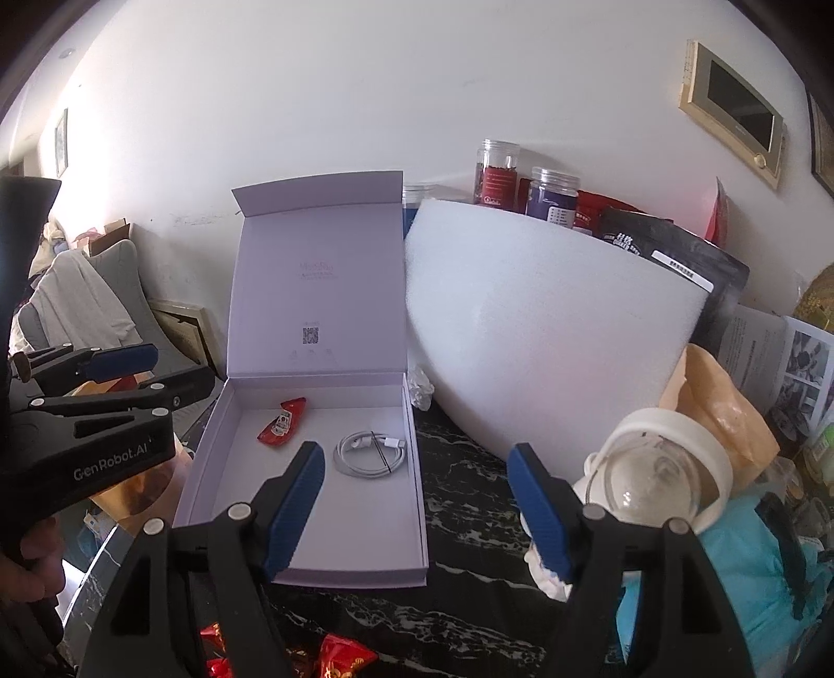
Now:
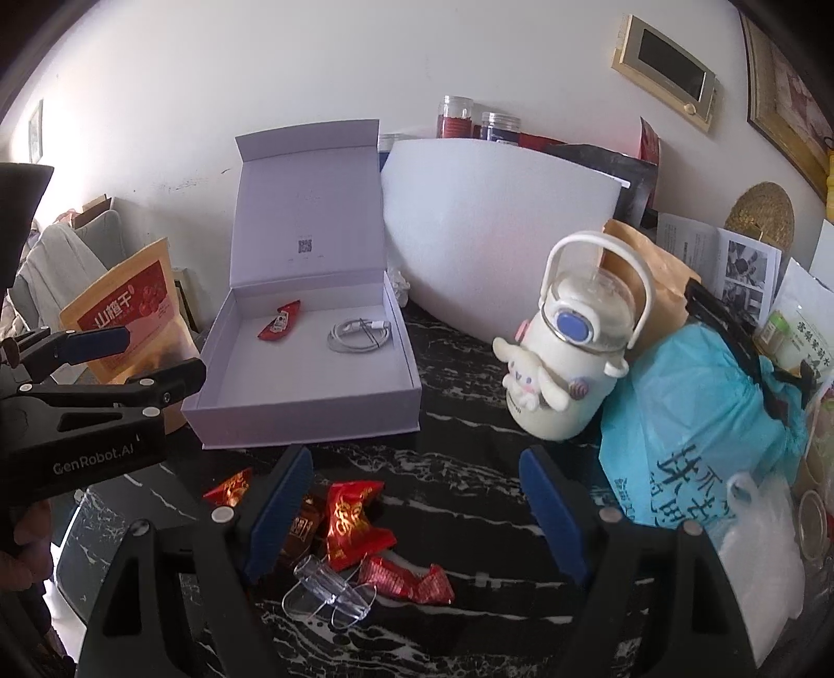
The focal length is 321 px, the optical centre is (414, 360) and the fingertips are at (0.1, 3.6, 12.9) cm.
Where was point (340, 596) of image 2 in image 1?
out of view
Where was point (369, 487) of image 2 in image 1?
[361, 658]
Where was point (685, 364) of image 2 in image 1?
[734, 565]
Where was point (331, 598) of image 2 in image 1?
out of view
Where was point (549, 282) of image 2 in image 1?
[603, 459]
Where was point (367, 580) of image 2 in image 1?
out of view
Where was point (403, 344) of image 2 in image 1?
[415, 477]
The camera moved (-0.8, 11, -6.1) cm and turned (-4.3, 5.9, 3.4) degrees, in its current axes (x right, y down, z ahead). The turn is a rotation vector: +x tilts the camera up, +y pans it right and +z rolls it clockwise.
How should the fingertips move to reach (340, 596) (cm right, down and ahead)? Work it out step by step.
Same point in image 1: out of view, so can't triangulate
Depth by eye ≈ 17.0 cm
Right of the camera ≈ -5.1 cm
Down from the camera ≈ 15.9 cm
Offset = (right, down, depth) − fingertips = (-5.1, 15.9, 17.0) − (0.1, 3.6, 12.9) = (-5.2, 12.3, 4.1) cm
Between the fingers? no
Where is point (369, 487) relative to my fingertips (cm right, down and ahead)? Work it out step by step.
Same point in image 1: (361, 658)
Lens distortion: too large to triangulate
Depth by eye ≈ 22.6 cm
Right of the camera ≈ -3.4 cm
Down from the camera ≈ 9.5 cm
Offset = (right, down, depth) − fingertips = (-3.4, 9.5, 22.6) − (0.1, 3.6, 12.9) = (-3.5, 5.9, 9.7) cm
Between the fingers? no
